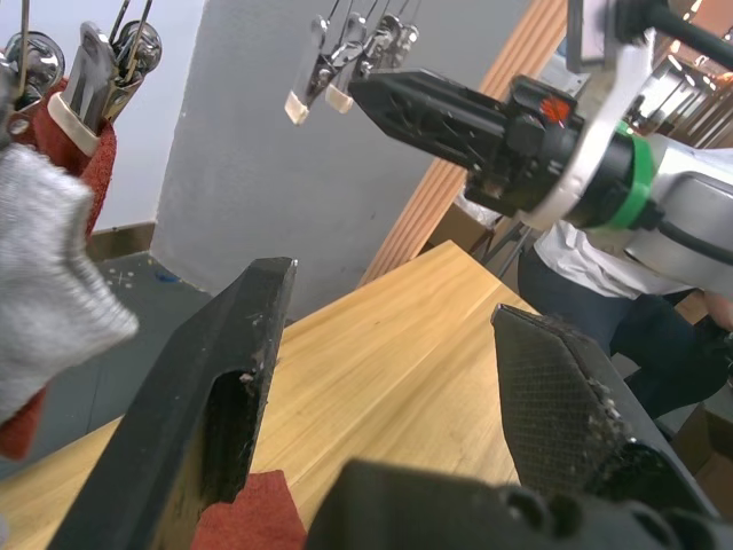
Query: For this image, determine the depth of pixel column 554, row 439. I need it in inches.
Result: 2.8
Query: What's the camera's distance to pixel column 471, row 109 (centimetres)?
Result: 18.4
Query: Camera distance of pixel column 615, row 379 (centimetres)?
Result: 7.0
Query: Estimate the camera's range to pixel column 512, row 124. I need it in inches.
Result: 7.2
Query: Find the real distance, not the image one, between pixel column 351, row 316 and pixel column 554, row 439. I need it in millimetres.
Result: 407
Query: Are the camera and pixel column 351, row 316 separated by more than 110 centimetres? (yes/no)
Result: No
